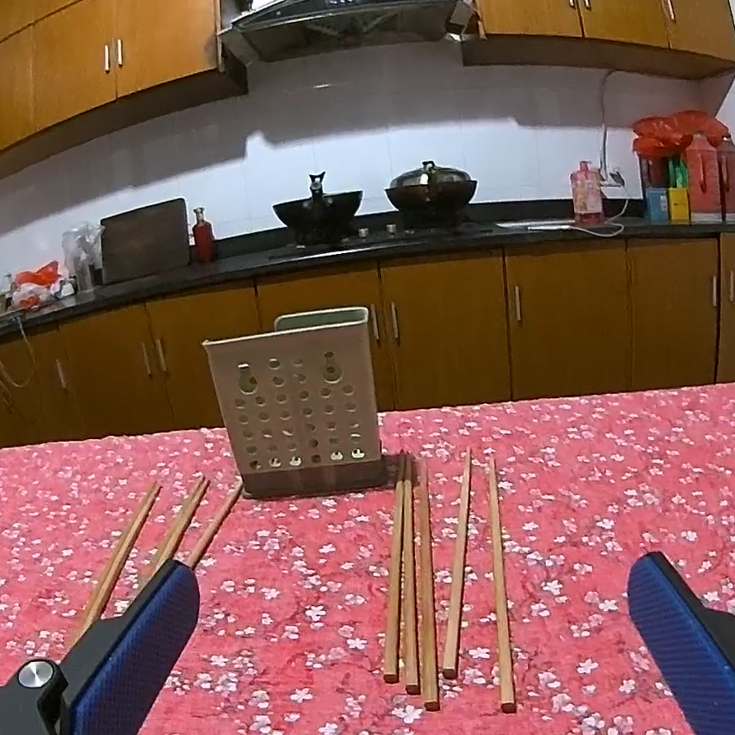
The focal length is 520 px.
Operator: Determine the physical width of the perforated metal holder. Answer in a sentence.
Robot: The estimated width of the perforated metal holder is 130 millimeters.
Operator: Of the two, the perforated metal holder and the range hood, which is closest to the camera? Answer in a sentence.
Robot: Of the perforated metal holder and the range hood, nearest the camera position is the perforated metal holder.
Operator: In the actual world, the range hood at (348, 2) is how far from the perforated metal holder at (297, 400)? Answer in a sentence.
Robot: The perforated metal holder at (297, 400) lies at a distance from the range hood at (348, 2) of about 1610 millimeters.
